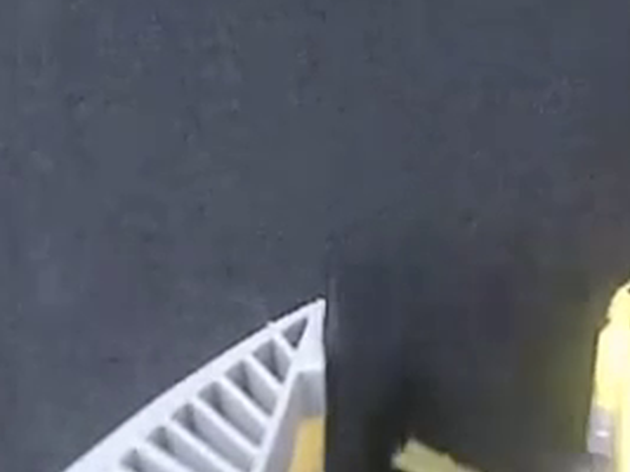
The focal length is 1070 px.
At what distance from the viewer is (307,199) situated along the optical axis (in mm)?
155

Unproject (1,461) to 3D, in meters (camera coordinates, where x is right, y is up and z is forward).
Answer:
(-0.042, -0.031, 0.156)

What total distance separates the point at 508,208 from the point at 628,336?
33 millimetres

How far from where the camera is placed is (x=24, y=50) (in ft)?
0.53

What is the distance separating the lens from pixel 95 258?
0.16m

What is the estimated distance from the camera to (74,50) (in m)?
0.16

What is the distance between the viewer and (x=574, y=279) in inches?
5.74

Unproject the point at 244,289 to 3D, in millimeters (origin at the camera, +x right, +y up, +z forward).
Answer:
(-10, -7, 156)

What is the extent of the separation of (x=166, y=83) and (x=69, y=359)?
41 millimetres

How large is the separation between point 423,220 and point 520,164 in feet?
0.05

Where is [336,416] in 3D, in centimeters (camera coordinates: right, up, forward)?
(0.3, -2.5, 15.1)

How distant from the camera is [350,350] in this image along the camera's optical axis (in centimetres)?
15.1

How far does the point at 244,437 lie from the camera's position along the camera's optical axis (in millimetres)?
113

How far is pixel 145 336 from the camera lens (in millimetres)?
157

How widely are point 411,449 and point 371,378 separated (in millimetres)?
11

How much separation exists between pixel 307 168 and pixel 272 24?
0.02 meters

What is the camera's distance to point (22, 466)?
0.15 metres
